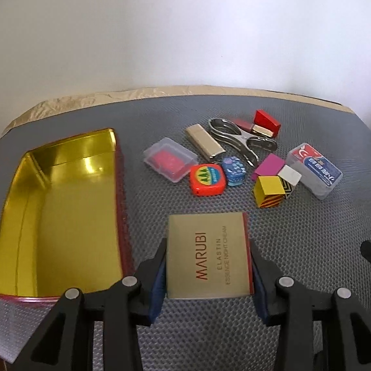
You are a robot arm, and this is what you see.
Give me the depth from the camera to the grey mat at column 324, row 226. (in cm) 26.5 cm
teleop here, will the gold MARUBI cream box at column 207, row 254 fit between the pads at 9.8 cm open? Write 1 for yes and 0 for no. 1
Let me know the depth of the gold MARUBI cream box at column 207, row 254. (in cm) 8.9 cm
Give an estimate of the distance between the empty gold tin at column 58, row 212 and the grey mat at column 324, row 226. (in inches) 15.8 in
